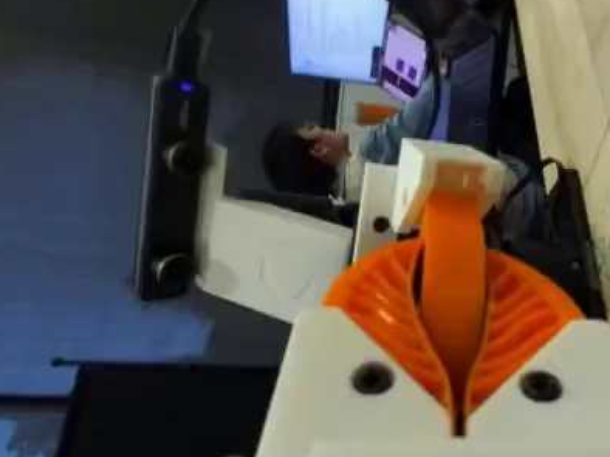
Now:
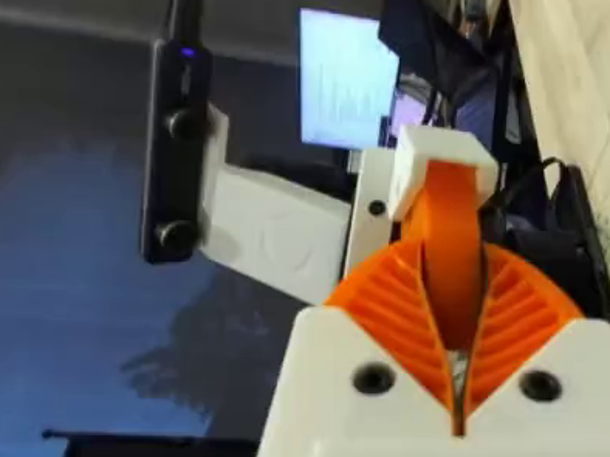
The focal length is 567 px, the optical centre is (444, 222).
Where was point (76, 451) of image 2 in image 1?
[88, 379]
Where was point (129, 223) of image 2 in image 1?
[117, 153]
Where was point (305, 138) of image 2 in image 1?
[295, 69]
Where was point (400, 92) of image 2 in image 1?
[392, 23]
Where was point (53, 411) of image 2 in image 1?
[58, 339]
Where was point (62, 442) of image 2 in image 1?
[72, 368]
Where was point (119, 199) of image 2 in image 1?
[105, 127]
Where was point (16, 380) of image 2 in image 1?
[19, 310]
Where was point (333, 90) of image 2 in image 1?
[322, 18]
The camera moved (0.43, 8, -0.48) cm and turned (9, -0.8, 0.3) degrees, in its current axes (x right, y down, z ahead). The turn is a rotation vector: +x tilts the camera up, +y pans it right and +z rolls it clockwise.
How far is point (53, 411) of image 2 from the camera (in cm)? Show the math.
Match in image 1: (58, 339)
Lens distortion: small
Without the rotation = (58, 339) rotated by (-9, 0.8, -0.3) degrees = (53, 436)
Shift in y = 436 − 411 = 25 px
Pixels from centre = 436 − 222 = 214 px
Depth = (focal length × move down − pixels from centre × move ahead) / shift = (567 × 8 − 214 × (-0.48)) / 25 = (4536 − (-102.72)) / 25 = 4638.72 / 25 = 185.5 cm
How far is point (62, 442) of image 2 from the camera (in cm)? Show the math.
Match in image 1: (72, 368)
Lens distortion: small
Without the rotation = (72, 368) rotated by (-9, 0.8, -0.3) degrees = (64, 468)
Shift in y = 468 − 442 = 26 px
Pixels from centre = 468 − 222 = 246 px
Depth = (focal length × move down − pixels from centre × move ahead) / shift = (567 × 8 − 246 × (-0.48)) / 26 = (4536 − (-118.08)) / 26 = 4654.08 / 26 = 179.0 cm
